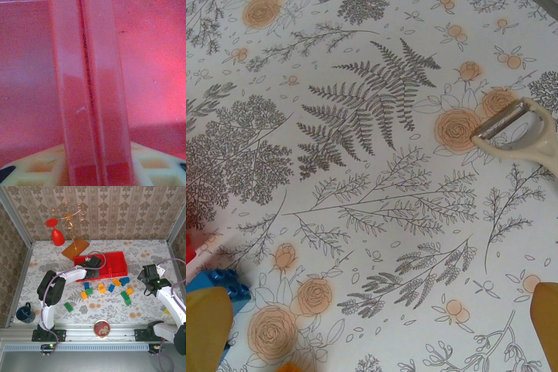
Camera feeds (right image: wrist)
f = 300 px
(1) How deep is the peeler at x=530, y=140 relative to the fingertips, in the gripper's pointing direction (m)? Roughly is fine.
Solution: 0.16
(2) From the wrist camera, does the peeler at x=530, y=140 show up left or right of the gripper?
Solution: right
